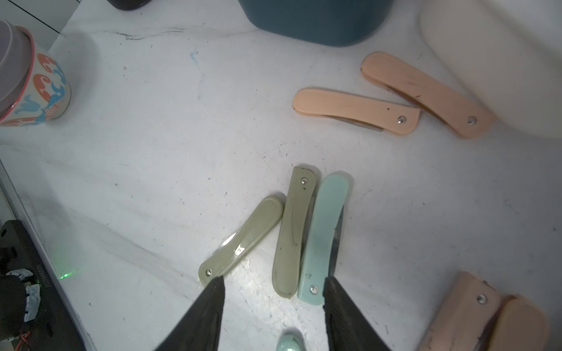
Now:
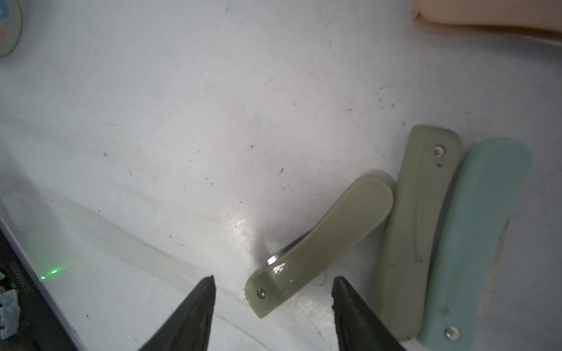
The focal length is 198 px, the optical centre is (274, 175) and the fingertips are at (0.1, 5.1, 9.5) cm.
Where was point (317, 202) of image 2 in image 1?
[246, 213]
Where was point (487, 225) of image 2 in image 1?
[329, 222]
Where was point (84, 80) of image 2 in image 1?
[107, 135]
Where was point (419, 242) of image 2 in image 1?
[295, 233]
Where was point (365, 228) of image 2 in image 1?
[267, 226]
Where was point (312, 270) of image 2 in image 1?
[240, 256]
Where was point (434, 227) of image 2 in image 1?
[302, 224]
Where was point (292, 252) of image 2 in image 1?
[227, 244]
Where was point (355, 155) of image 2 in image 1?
[267, 183]
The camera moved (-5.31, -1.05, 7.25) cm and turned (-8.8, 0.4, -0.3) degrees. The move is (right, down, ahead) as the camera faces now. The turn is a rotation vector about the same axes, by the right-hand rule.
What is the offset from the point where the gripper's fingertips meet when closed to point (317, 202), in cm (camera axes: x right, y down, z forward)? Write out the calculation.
Same point in image 1: (246, 213)
Lens distortion: small
With the camera's turn undone = (246, 213) rotated by (8.8, -0.4, 0.3) degrees = (245, 182)
Parallax in x = 245 - 317 = -72 px
Pixels from centre = 245 - 274 = -29 px
Depth = (focal length * move right - pixels from centre * move ahead) / parallax = (198 * (-5.31) - (-29) * 7.25) / (-72) = (-1051.38 - (-210.25)) / (-72) = -841.13 / (-72) = 11.7 cm
Right of the camera = (x - centre x) * depth / focal length = (317 - 274) * 11.7 / 198 = 2.5 cm
Down from the camera = (y - centre y) * depth / focal length = (202 - 175) * 11.7 / 198 = 1.6 cm
Offset = (right, down, depth) - fingertips = (2.5, 1.6, 11.7) - (0.1, 5.1, 9.5) = (2.4, -3.5, 2.2) cm
Between the fingers? no
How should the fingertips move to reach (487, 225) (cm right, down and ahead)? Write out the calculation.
Same point in image 1: (329, 222)
Lens distortion: small
With the camera's turn undone = (329, 222) rotated by (8.8, -0.4, 0.3) degrees = (326, 191)
Parallax in x = 326 - 487 = -161 px
Pixels from centre = 326 - 274 = 52 px
Depth = (focal length * move right - pixels from centre * move ahead) / parallax = (198 * (-5.31) - 52 * 7.25) / (-161) = (-1051.38 - 377) / (-161) = -1428.38 / (-161) = 8.9 cm
Right of the camera: about 9.7 cm
Down from the camera: about 2.1 cm
Offset = (right, down, depth) - fingertips = (9.7, 2.1, 8.9) - (0.1, 5.1, 9.5) = (9.6, -3.0, -0.6) cm
Between the fingers? no
